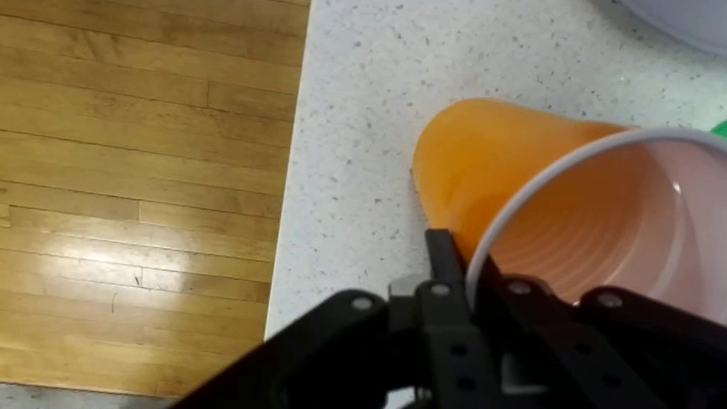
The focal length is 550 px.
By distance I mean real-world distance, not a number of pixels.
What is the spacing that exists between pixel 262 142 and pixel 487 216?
1044mm

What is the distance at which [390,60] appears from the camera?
24.9 centimetres

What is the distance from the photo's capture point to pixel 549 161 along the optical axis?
0.14m

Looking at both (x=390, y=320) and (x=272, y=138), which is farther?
(x=272, y=138)

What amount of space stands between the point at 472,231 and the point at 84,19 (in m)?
1.09

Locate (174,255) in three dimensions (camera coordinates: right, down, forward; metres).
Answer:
(-0.436, 0.117, 1.258)

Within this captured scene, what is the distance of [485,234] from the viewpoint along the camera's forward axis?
140 mm

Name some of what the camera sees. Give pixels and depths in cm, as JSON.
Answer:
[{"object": "wooden floor", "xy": [92, 130], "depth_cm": 112.0}]

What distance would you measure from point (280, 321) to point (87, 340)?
49.48 inches

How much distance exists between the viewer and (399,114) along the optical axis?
259 millimetres

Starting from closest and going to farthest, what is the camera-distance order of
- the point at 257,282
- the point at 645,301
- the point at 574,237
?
the point at 645,301, the point at 574,237, the point at 257,282

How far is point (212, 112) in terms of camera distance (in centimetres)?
111.8

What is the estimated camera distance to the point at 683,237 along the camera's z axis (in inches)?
6.91

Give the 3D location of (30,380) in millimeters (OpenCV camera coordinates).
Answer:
(-863, 455, 1399)

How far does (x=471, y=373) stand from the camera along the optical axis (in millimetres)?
93

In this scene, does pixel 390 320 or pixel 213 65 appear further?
pixel 213 65

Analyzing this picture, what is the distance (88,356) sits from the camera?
4.501ft

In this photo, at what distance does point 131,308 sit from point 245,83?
63.0 cm
